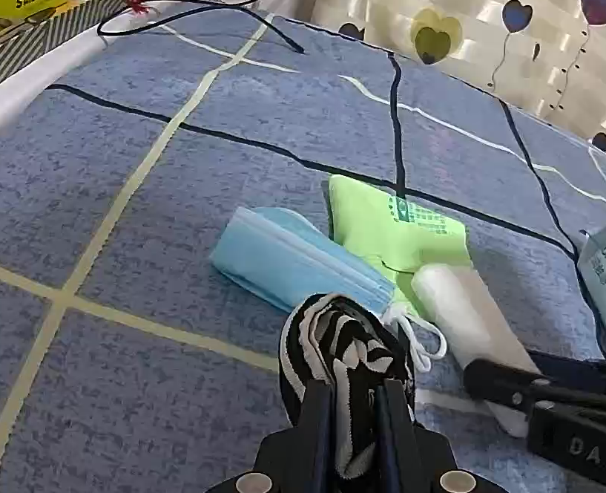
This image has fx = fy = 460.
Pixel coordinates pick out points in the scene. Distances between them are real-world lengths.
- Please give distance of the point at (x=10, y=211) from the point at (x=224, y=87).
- Best guess: 20.2 centimetres.
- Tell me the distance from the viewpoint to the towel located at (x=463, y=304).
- It's roughly 22.5 centimetres from the lens.
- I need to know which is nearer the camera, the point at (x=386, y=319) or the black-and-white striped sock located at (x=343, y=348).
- That's the black-and-white striped sock located at (x=343, y=348).
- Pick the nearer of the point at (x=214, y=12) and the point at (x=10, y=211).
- the point at (x=10, y=211)
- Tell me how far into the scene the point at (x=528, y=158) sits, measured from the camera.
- Somewhere near 45.1 centimetres.
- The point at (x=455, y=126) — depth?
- 43.9 centimetres.
